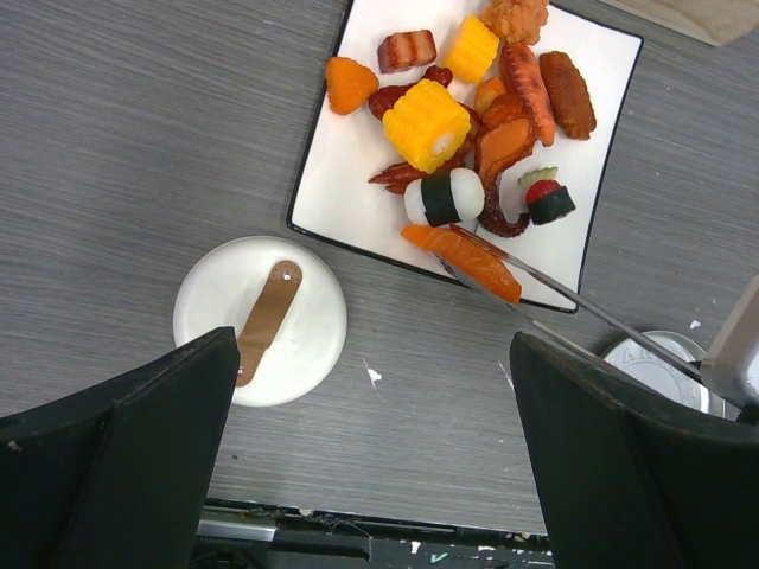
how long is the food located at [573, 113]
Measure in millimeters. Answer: I'd put the food located at [573, 113] at 65 millimeters.
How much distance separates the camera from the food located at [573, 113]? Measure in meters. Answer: I'd estimate 0.327 meters.
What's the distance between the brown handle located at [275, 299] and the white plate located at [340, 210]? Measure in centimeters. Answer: That's roughly 7.2 centimeters.
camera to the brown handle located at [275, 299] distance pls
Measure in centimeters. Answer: The depth is 27.6 centimeters.
